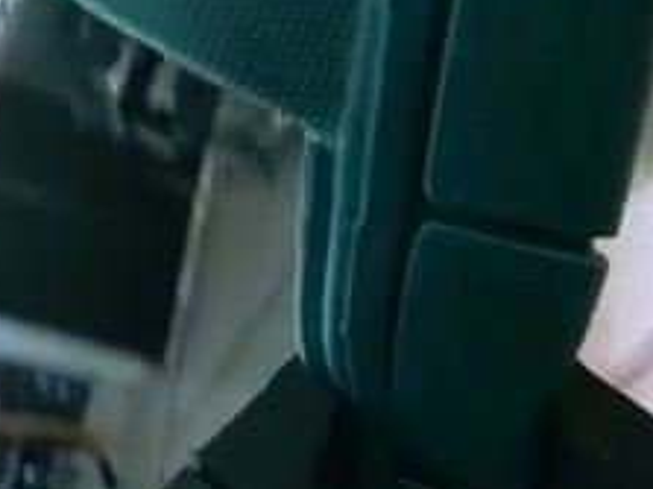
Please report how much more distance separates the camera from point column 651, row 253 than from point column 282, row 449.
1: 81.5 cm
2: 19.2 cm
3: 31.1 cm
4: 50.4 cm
3
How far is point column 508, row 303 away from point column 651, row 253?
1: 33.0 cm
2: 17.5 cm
1
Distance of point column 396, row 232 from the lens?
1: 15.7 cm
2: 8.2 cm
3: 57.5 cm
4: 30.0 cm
2
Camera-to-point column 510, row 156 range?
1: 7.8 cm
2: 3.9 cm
1
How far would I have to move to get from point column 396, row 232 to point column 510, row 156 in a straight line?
1.2 cm.
